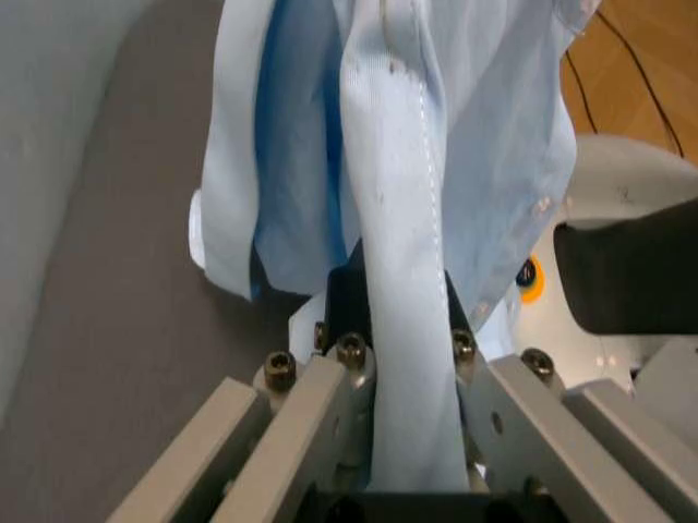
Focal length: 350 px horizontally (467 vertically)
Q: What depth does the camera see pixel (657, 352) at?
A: 0.508m
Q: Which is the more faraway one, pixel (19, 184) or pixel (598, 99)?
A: Pixel (598, 99)
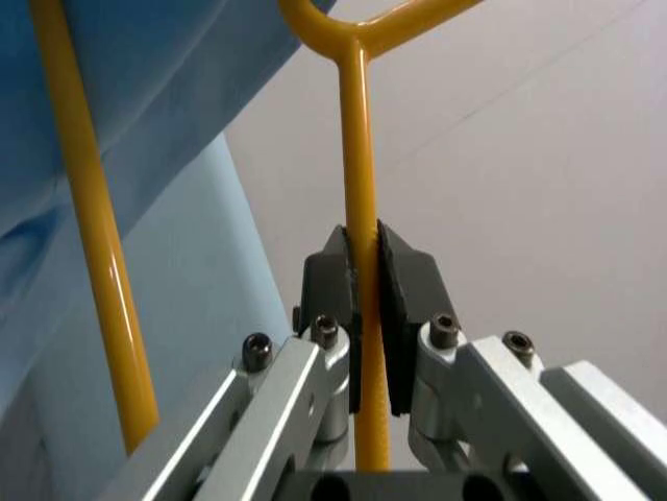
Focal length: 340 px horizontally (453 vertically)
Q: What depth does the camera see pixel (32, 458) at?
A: 0.476m
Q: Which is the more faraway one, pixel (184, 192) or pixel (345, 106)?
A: Pixel (184, 192)
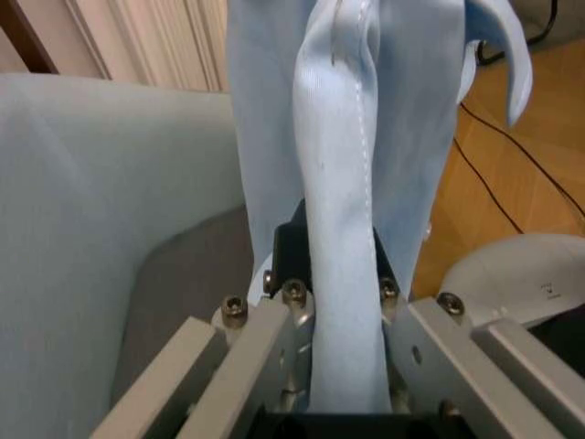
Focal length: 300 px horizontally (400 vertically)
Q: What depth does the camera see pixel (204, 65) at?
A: 1.012m
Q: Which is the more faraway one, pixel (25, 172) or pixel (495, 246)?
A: Pixel (495, 246)
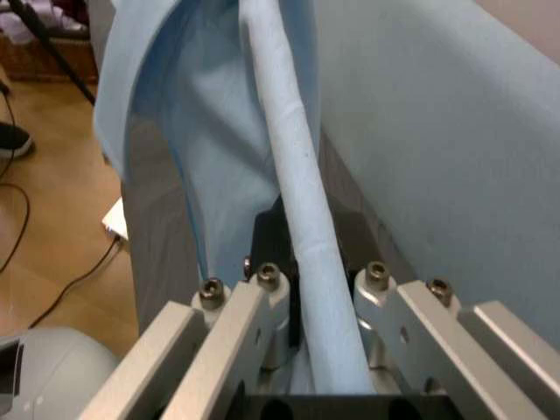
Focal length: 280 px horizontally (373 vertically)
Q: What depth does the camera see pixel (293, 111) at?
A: 0.118m
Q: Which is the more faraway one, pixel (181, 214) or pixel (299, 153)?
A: Pixel (181, 214)
